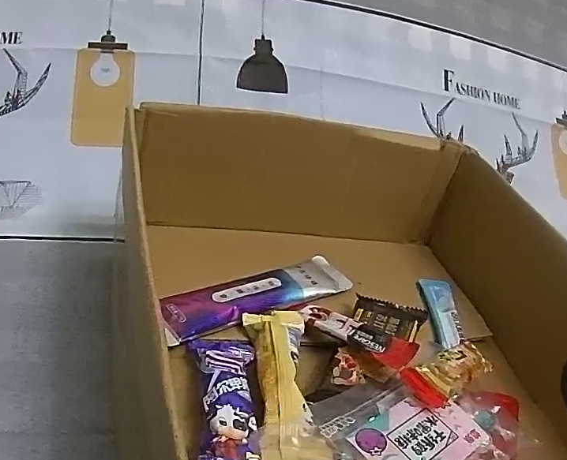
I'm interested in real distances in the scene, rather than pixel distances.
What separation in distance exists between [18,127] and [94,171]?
3.72 inches

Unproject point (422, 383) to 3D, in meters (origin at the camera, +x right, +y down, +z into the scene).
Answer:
(0.077, 0.082, 0.309)

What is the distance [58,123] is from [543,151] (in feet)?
1.993

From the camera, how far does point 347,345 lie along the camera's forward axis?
356 mm

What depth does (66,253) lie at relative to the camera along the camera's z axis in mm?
451

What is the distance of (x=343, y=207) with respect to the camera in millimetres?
487

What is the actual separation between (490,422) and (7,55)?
0.547m

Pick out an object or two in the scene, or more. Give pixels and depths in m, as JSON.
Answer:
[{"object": "slim blue stick", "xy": [439, 308], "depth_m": 0.436}, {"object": "long purple-and-silver packet", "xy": [248, 295], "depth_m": 0.384}, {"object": "open cardboard box", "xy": [493, 224], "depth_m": 0.448}, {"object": "yellow bar", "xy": [279, 398], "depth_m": 0.303}, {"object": "dark ridged wrapper", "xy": [382, 322], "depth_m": 0.383}]

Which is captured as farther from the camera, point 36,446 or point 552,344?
point 552,344

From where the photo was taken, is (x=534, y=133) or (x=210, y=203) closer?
(x=210, y=203)

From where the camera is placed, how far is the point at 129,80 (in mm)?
581

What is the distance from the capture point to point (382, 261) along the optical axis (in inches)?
19.08

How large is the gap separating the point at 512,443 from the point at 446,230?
23.1 centimetres

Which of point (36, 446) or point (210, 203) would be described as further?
point (210, 203)

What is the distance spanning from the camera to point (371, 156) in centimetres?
46.7

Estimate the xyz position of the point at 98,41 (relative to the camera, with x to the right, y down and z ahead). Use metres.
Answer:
(-0.187, -0.204, 0.574)

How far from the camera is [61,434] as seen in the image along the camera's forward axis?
30.5 centimetres

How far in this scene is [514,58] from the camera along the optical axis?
740 mm
